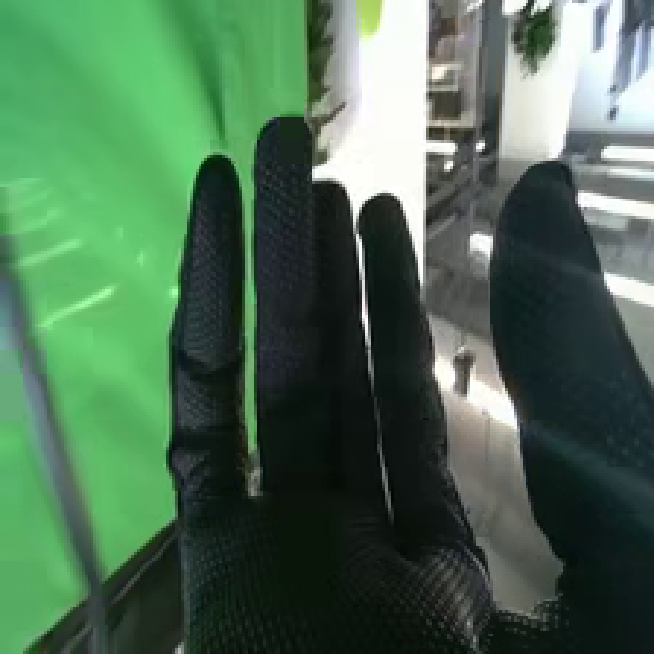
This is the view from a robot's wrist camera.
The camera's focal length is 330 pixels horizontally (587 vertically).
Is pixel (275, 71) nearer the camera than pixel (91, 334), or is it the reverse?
pixel (91, 334)

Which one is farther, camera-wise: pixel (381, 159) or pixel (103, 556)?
pixel (381, 159)

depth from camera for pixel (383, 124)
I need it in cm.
290 cm

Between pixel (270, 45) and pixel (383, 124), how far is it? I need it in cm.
191 cm

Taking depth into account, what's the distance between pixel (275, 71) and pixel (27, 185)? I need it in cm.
75 cm

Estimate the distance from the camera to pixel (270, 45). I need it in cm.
117 cm

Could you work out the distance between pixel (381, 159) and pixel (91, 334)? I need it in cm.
244 cm

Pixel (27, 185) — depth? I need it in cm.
82 cm

